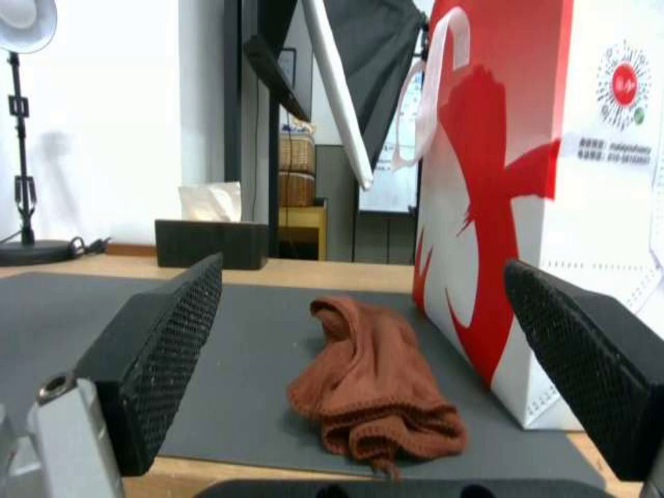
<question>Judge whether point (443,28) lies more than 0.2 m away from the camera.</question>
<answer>Yes</answer>
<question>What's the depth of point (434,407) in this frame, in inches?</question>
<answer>9.8</answer>
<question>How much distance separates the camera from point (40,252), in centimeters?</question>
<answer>73.3</answer>
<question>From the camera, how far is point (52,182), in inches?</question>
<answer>35.8</answer>
